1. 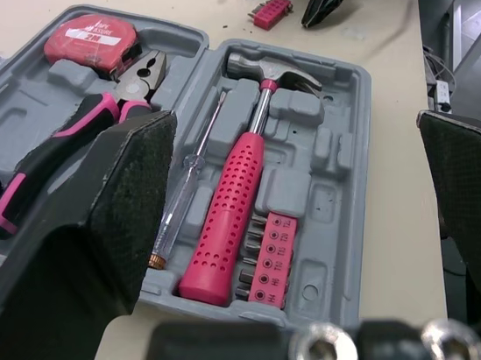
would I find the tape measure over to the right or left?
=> Left.
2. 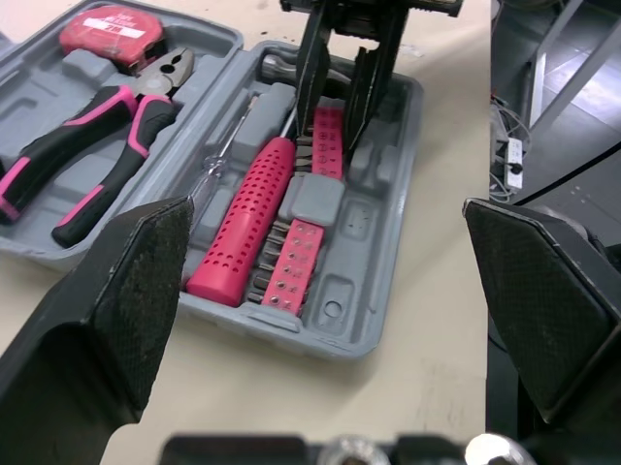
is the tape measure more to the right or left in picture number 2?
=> Left.
